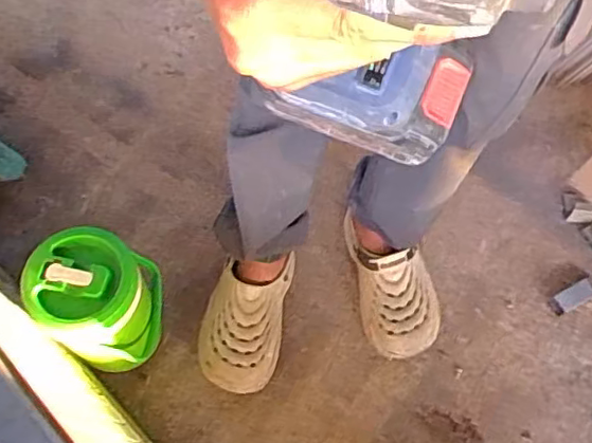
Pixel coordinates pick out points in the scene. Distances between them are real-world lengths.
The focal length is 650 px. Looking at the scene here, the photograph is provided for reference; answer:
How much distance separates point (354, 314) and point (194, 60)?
543mm

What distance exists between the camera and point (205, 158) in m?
1.102

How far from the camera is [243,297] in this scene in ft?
2.978

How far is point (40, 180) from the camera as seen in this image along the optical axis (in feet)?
3.386

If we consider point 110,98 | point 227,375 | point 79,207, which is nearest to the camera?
point 227,375

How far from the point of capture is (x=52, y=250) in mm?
767

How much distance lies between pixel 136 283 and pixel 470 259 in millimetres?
554

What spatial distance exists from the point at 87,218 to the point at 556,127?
2.723ft

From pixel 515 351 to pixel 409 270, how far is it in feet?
0.700

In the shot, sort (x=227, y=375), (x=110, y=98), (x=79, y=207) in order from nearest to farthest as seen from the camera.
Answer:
(x=227, y=375) → (x=79, y=207) → (x=110, y=98)

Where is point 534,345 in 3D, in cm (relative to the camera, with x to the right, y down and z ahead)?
(36.6, 19.0, 100.6)

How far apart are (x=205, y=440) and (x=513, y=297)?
52.1cm

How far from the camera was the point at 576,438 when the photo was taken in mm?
947

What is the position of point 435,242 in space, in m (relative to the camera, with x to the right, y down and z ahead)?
(0.227, 0.034, 1.058)

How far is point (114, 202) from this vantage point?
1.044 m

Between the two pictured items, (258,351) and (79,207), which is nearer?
(258,351)

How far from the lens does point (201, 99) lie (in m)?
1.141

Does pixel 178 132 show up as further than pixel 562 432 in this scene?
Yes

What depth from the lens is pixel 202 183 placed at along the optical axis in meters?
1.083

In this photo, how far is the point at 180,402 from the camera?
933 millimetres

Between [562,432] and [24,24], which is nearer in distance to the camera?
[562,432]

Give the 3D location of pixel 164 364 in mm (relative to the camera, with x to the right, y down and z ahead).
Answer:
(-194, 211, 960)

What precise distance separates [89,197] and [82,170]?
51mm
